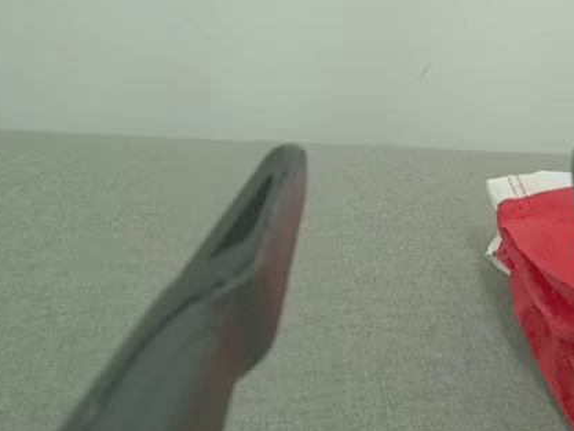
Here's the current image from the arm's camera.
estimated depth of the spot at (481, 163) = 45.9 cm
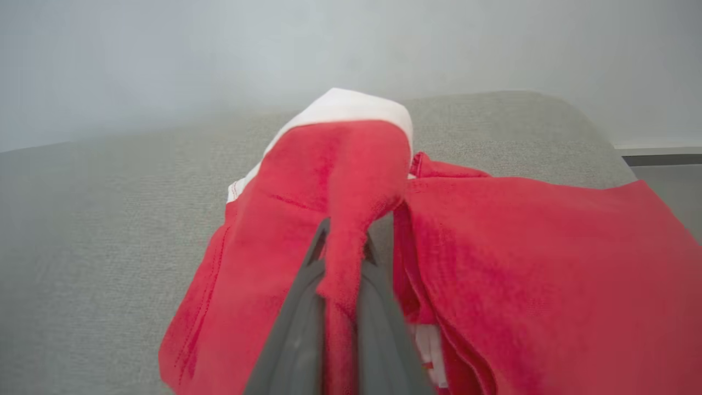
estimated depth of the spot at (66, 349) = 14.7 cm
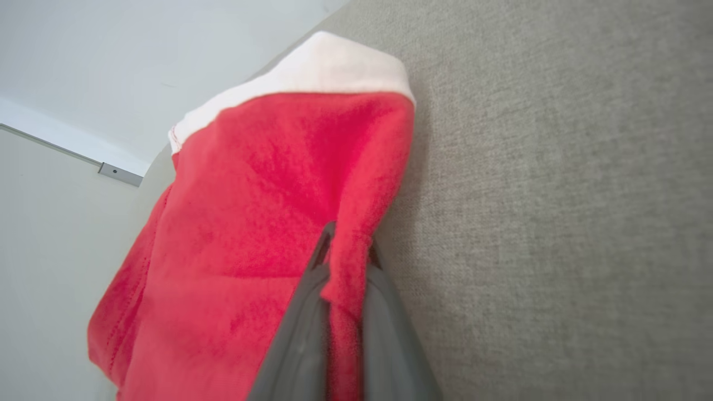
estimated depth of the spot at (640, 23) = 6.9 cm
